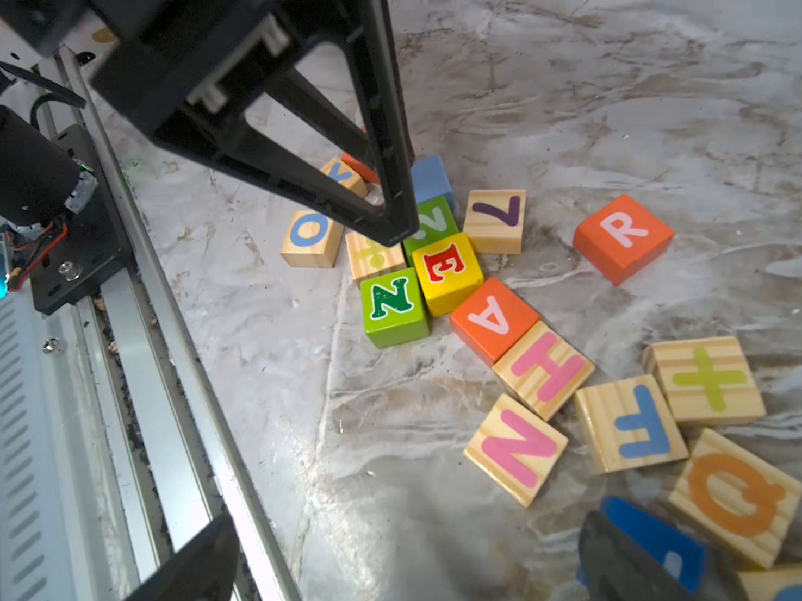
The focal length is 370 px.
distance from fingertips to the glared wood block @ column 542, row 370? (in centimeters) Answer in JSON. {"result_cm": 8.5}
distance from fingertips to the yellow block @ column 629, row 426? (in centimeters) Answer in JSON. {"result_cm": 9.3}
